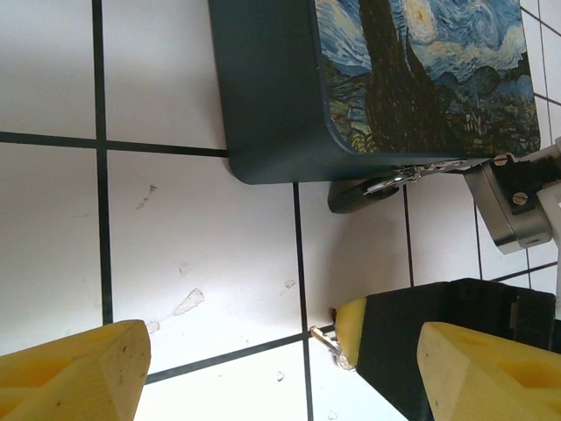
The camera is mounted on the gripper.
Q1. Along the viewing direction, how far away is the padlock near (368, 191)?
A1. 0.186 m

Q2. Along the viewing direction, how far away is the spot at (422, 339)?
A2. 0.093 m

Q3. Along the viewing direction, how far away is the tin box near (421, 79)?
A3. 0.139 m

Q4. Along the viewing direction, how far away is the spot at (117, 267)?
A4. 0.143 m

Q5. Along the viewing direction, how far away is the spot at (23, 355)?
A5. 0.071 m

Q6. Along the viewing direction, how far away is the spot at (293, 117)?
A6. 0.121 m

